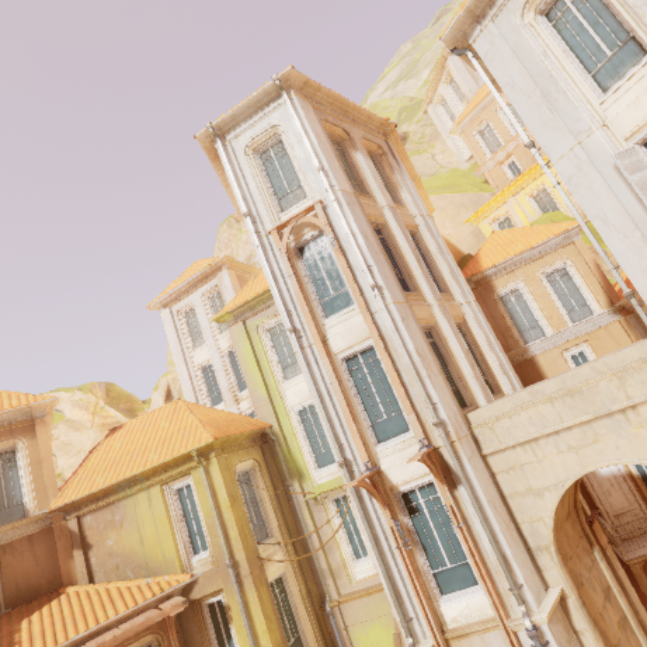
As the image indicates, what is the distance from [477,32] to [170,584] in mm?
18619

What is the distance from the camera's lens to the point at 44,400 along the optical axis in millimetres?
17599

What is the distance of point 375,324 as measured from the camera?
12337 mm

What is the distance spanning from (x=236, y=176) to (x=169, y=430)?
992 centimetres

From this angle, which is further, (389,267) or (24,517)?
(24,517)

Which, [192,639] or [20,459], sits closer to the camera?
[192,639]

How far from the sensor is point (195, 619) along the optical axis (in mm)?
15389

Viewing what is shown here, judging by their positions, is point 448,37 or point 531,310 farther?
point 531,310

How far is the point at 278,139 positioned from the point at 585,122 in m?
9.32

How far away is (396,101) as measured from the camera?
5093cm

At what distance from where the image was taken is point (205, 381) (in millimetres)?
28190

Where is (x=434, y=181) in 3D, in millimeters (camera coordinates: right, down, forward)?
(9122, -11736, 36036)

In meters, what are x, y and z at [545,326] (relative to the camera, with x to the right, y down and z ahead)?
(10.08, 0.06, 20.20)

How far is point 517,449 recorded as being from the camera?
11.3 metres

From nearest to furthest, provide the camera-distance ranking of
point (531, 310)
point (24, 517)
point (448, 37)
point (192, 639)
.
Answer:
point (448, 37) < point (192, 639) < point (24, 517) < point (531, 310)

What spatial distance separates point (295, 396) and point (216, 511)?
17.7 ft

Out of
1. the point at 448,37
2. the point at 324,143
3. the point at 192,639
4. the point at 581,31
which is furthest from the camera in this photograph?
the point at 192,639

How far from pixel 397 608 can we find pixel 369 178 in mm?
12803

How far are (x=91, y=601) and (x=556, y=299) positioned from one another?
2125 cm

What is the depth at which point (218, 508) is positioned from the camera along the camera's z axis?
15.8 m

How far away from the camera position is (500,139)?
31.8 metres

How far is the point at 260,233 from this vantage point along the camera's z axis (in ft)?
46.5

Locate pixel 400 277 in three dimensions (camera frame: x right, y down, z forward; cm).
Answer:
(251, -155, 1441)
